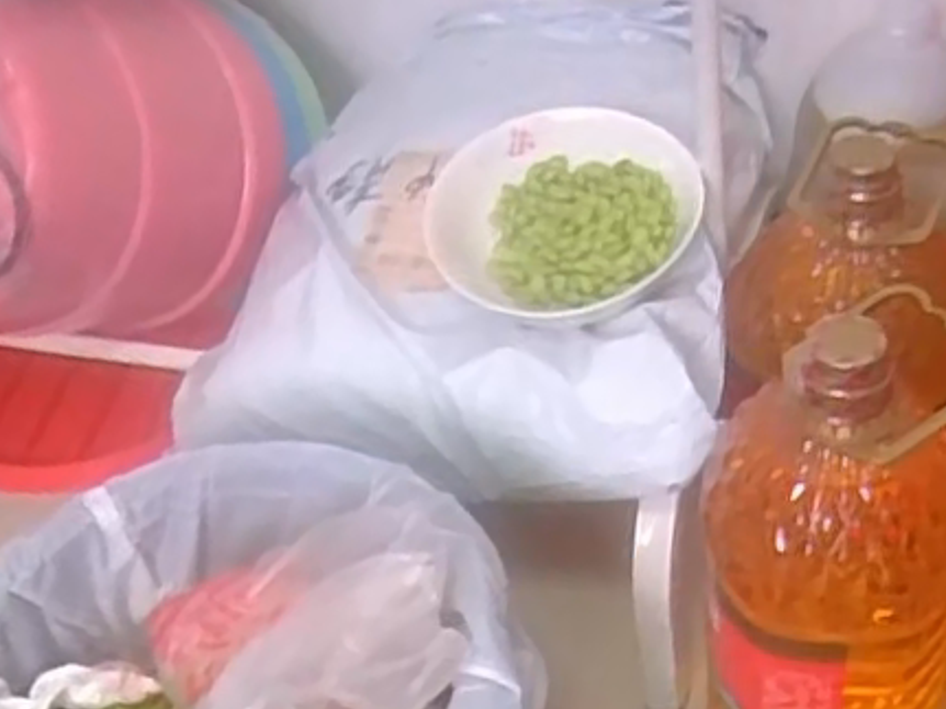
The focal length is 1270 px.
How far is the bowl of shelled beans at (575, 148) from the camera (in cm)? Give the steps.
Edges: (423, 213), (705, 213)
Real size ≈ 18.4 cm
Apparent size = 705 - 423 = 282 px
Depth = focal length × real size / apparent size = 1270 × 18.4 / 282 = 82.9 cm
